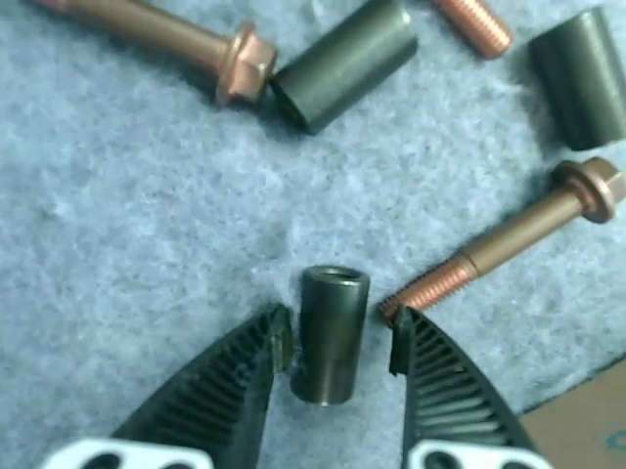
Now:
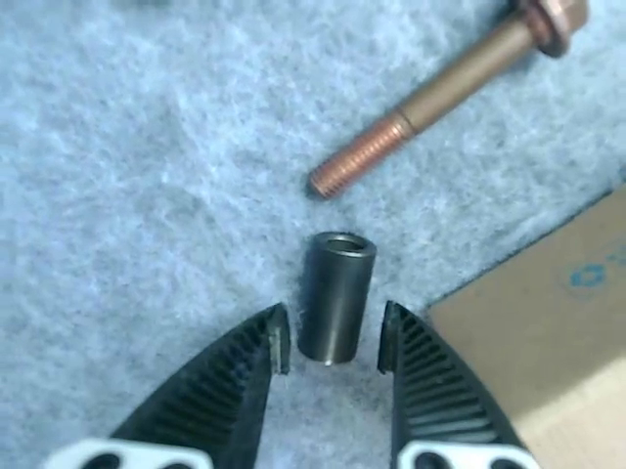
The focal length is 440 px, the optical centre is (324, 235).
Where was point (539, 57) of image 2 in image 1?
[590, 238]
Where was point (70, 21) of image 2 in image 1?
[208, 147]
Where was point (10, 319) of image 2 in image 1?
[52, 418]
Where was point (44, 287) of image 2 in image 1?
[101, 389]
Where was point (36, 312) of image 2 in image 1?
[84, 414]
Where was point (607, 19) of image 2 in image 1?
out of view
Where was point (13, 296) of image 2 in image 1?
[63, 395]
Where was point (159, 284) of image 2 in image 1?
hidden
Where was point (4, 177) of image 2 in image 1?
[96, 275]
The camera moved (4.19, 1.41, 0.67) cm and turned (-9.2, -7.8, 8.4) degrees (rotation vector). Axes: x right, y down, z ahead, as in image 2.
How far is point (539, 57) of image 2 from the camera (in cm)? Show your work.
In image 1: (590, 238)
Lens distortion: small
Without the rotation = (590, 238) rotated by (9.2, 7.8, -8.4) degrees = (678, 115)
Shift in x = 678 - 539 = 139 px
Pixels from centre = 678 - 324 = 354 px
Depth = (focal length × move right - pixels from centre × move ahead) / shift = (440 × 4.19 - 354 × 0.67) / 139 = (1843.6 - 237.18) / 139 = 1606.42 / 139 = 11.6 cm
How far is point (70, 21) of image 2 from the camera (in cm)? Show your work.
In image 1: (208, 147)
Lens distortion: small
Without the rotation = (208, 147) rotated by (9.2, 7.8, -8.4) degrees = (250, 88)
Shift in x = 250 - 70 = 180 px
Pixels from centre = 250 - 324 = -74 px
Depth = (focal length × move right - pixels from centre × move ahead) / shift = (440 × 4.19 - (-74) × 0.67) / 180 = (1843.6 - (-49.58)) / 180 = 1893.18 / 180 = 10.5 cm
